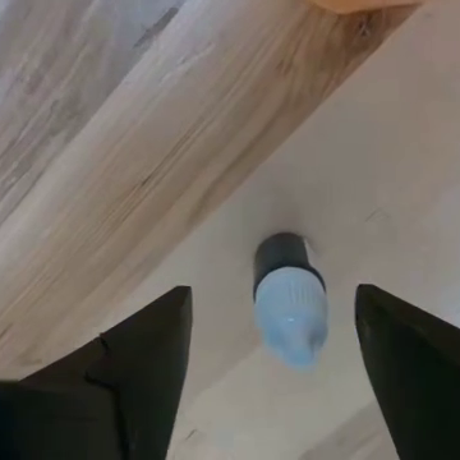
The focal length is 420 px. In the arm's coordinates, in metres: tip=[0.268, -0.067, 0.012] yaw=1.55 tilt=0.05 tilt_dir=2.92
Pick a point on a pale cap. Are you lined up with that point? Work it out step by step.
Pale cap: pixel (289, 304)
Where the gripper would land: (277, 306)
Offset right in the image ≈ 0.002 m
Offset up in the image ≈ 0.006 m
Image right, in the arm's axes = (cos(yaw), sin(yaw)) = (cos(1.55), sin(1.55)) = (0.021, 1.000)
Image up, in the arm's axes = (-sin(yaw), cos(yaw)) = (-1.000, 0.021)
Move = offset right * image right + offset up * image up = 0.002 * (0.021, 1.000) + 0.006 * (-1.000, 0.021) = (-0.006, 0.002) m
Goal = tip + move = (0.268, -0.067) + (-0.006, 0.002) = (0.262, -0.065) m
Distance to move = sqrt((-0.006)^2 + 0.002^2) = 0.006 m
Lined up (within 0.02 m)? 0.006 < 0.02, so yes
